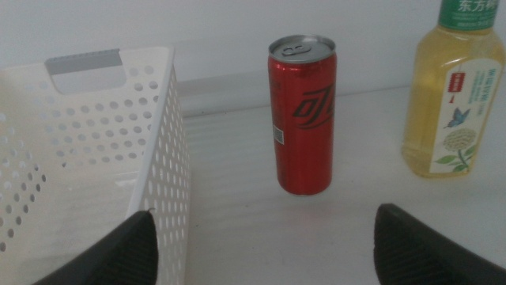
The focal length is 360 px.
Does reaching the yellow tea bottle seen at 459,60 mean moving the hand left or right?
With the gripper as reference, the yellow tea bottle seen at 459,60 sits to the right.
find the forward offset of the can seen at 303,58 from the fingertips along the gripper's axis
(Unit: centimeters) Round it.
Projected onto the approach axis, the distance from the fingertips to the can seen at 303,58 comes to 17 cm.
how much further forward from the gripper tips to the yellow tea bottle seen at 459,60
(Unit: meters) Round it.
The forward distance from the fingertips along the tool axis to the yellow tea bottle seen at 459,60 is 0.18 m.
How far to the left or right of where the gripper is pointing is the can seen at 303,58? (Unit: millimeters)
The off-center distance of the can seen at 303,58 from the gripper centerline is 33 mm to the right.
